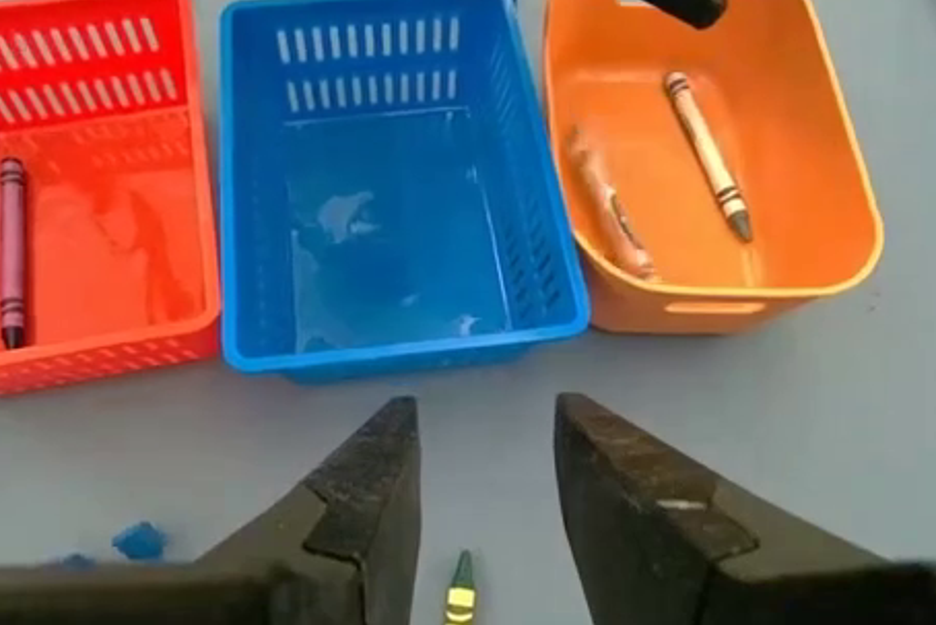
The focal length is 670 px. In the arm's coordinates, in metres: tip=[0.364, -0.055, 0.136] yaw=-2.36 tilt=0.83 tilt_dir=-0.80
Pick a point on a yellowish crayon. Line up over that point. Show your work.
Yellowish crayon: at (460, 595)
Going straight down, the gripper lands at: (446, 559)
Offset right in the image ≈ 0.004 m
Offset up in the image ≈ -0.013 m
Image right, in the arm's axes = (cos(yaw), sin(yaw)) = (cos(-2.36), sin(-2.36)) = (-0.710, -0.704)
Image up, in the arm's axes = (-sin(yaw), cos(yaw)) = (0.704, -0.710)
Move = offset right × image right + offset up × image up = 0.004 × (-0.710, -0.704) + (-0.013) × (0.704, -0.710) = (-0.012, 0.006) m
New position = tip + move = (0.364, -0.055) + (-0.012, 0.006) = (0.352, -0.049) m
Distance to move = √((-0.012)² + 0.006²) = 0.013 m
Lined up already (within 0.02 m)? 0.013 < 0.02, so yes
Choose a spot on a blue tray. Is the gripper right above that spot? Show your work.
Blue tray: at (403, 260)
Going straight down, the gripper lands at: (446, 559)
Offset right in the image ≈ -0.017 m
Offset up in the image ≈ 0.115 m
Image right, in the arm's axes = (cos(yaw), sin(yaw)) = (cos(-2.36), sin(-2.36)) = (-0.710, -0.704)
Image up, in the arm's axes = (-sin(yaw), cos(yaw)) = (0.704, -0.710)
Move = offset right × image right + offset up × image up = -0.017 × (-0.710, -0.704) + 0.115 × (0.704, -0.710) = (0.093, -0.070) m
New position = tip + move = (0.364, -0.055) + (0.093, -0.070) = (0.457, -0.125) m
Distance to move = √(0.093² + (-0.070)²) = 0.116 m
Lined up (within 0.02 m)? 0.116 ≥ 0.02, so no
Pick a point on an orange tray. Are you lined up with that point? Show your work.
Orange tray: at (755, 62)
Going straight down, the gripper lands at: (446, 559)
Offset right in the image ≈ 0.134 m
Offset up in the image ≈ 0.197 m
Image right, in the arm's axes = (cos(yaw), sin(yaw)) = (cos(-2.36), sin(-2.36)) = (-0.710, -0.704)
Image up, in the arm's axes = (-sin(yaw), cos(yaw)) = (0.704, -0.710)
Move = offset right × image right + offset up × image up = 0.134 × (-0.710, -0.704) + 0.197 × (0.704, -0.710) = (0.044, -0.234) m
New position = tip + move = (0.364, -0.055) + (0.044, -0.234) = (0.408, -0.289) m
Distance to move = √(0.044² + (-0.234)²) = 0.238 m
Lined up (within 0.02 m)? 0.238 ≥ 0.02, so no
